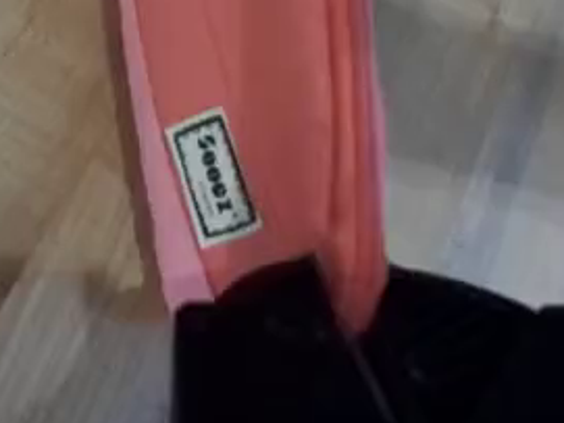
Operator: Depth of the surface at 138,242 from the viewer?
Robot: 247 mm
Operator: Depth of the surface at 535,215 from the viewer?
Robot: 335 mm
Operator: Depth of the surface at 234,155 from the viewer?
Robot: 200 mm
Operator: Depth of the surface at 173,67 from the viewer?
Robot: 205 mm
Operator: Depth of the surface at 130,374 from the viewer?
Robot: 238 mm
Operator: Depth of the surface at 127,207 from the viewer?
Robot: 248 mm
